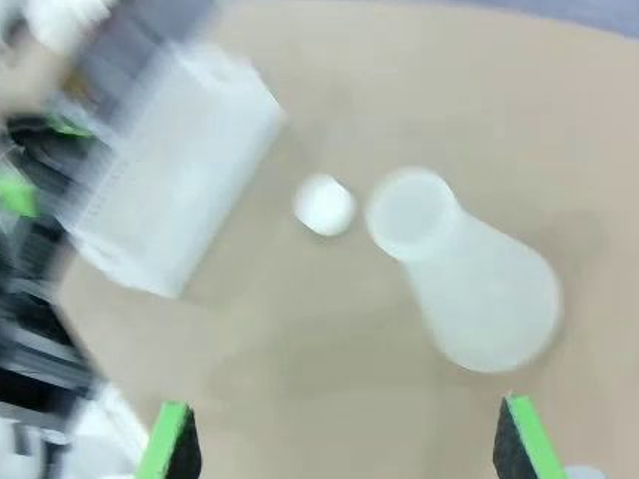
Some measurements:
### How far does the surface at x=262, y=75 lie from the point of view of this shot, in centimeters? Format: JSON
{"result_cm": 71.5}

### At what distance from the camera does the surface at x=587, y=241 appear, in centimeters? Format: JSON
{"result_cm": 38.2}

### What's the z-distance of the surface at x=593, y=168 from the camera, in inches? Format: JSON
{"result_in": 15.9}

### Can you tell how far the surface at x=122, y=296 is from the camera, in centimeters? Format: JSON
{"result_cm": 69.2}

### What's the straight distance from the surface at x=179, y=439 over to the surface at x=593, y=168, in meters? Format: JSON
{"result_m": 0.398}

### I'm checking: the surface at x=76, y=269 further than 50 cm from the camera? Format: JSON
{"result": true}

